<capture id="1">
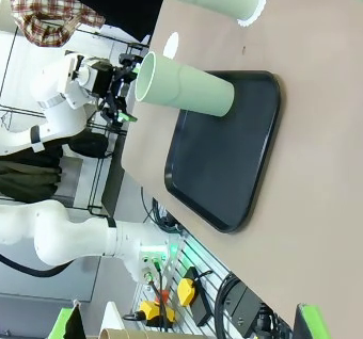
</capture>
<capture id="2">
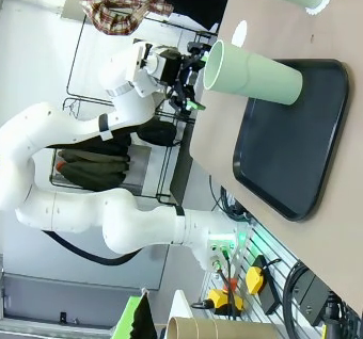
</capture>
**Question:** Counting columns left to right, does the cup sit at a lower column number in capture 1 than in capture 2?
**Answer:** yes

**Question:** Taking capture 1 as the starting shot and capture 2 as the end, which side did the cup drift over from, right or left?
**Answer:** left

